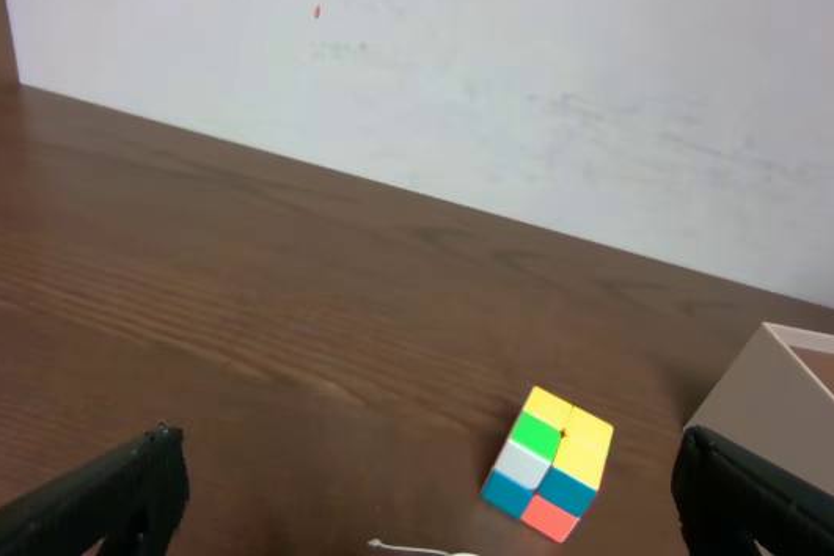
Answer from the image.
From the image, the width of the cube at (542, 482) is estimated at 5 cm.
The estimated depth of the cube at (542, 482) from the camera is 26 cm.
